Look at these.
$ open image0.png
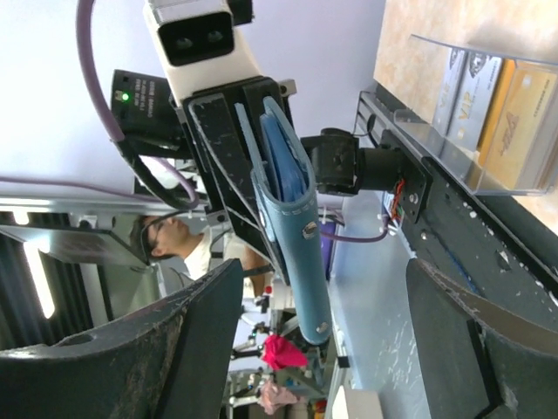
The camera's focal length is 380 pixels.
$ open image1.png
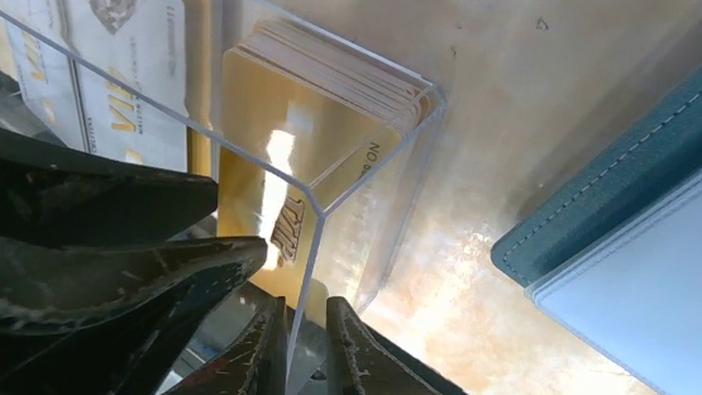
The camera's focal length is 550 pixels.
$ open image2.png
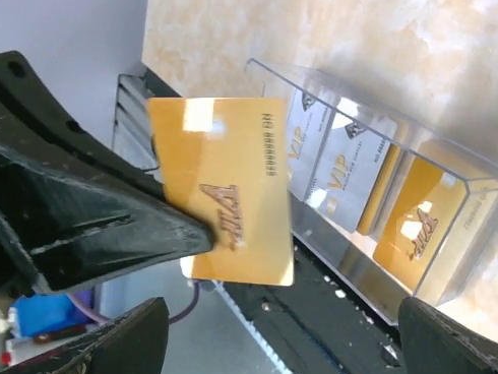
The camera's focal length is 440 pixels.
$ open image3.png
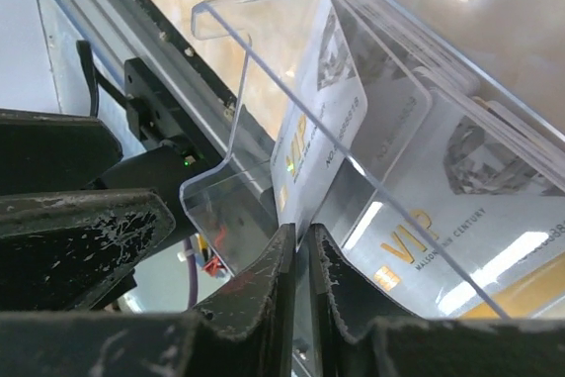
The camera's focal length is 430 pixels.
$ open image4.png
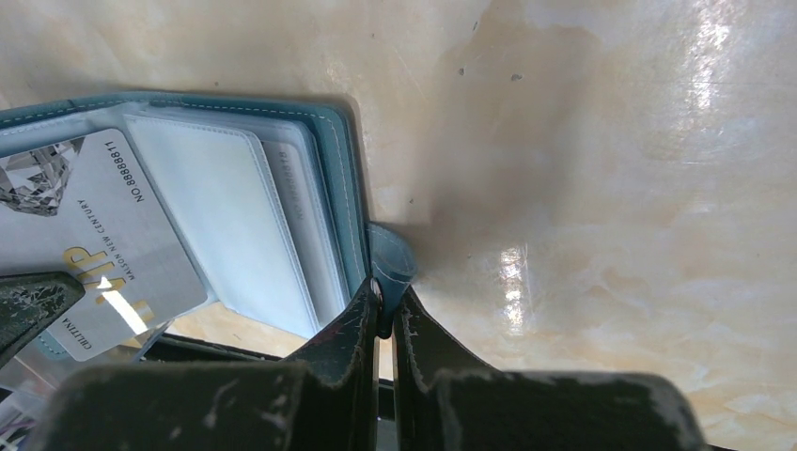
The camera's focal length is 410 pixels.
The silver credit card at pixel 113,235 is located 10.5 centimeters from the end effector's fingertips.
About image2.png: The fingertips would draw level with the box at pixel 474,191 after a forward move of 9.6 centimeters.
